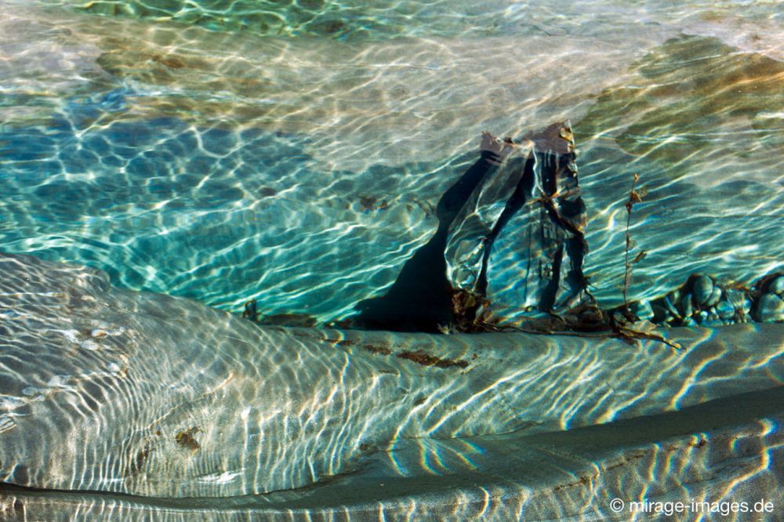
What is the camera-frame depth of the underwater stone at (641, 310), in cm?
521.9
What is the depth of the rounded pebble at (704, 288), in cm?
514.1
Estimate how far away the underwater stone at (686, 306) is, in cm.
516.4
